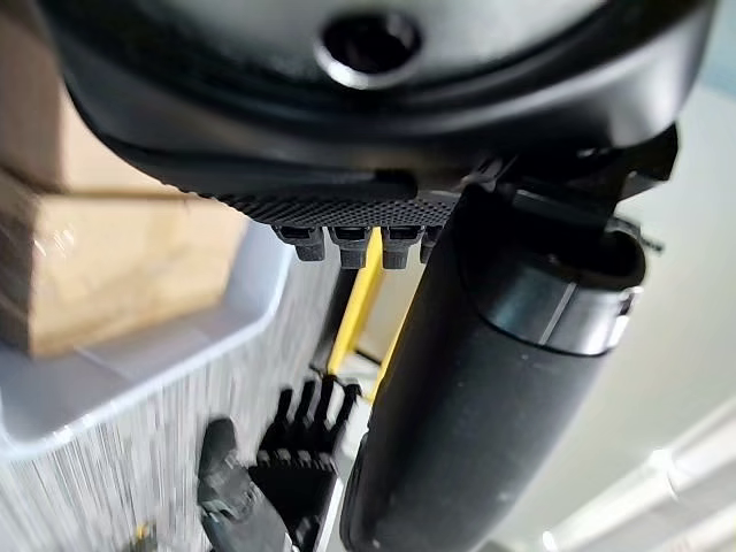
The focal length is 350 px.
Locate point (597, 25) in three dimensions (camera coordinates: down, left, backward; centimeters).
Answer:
(-2.8, -2.2, -3.6)

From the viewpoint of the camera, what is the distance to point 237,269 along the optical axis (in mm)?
613

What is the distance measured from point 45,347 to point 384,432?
45.7 centimetres

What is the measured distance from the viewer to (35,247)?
31.6 cm

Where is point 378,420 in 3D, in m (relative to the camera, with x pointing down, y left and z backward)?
(0.029, 0.001, -0.080)

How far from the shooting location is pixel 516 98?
4.2 centimetres

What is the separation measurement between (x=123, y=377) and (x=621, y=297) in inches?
18.96

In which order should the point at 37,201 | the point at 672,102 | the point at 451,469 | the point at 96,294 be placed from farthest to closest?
the point at 96,294, the point at 37,201, the point at 451,469, the point at 672,102

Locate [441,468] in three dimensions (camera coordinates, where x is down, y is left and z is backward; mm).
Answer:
(37, -12, -74)

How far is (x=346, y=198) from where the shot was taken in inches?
2.60

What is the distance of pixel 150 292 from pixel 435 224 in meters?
0.484

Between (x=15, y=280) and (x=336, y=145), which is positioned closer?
(x=336, y=145)

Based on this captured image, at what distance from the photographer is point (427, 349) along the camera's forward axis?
0.065 meters

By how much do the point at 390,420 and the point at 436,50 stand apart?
0.066 m

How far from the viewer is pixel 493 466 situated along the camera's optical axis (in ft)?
0.232

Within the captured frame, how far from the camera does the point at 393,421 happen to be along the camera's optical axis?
7.4 centimetres

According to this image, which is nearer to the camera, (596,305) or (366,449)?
(596,305)

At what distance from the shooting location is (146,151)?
56 millimetres

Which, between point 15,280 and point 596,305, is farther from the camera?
point 15,280

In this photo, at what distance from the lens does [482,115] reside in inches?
1.74

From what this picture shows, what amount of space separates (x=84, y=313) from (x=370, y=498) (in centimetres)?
45.3

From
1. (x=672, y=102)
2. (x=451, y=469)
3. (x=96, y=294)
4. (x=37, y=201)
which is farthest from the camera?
(x=96, y=294)

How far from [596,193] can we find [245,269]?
0.623m
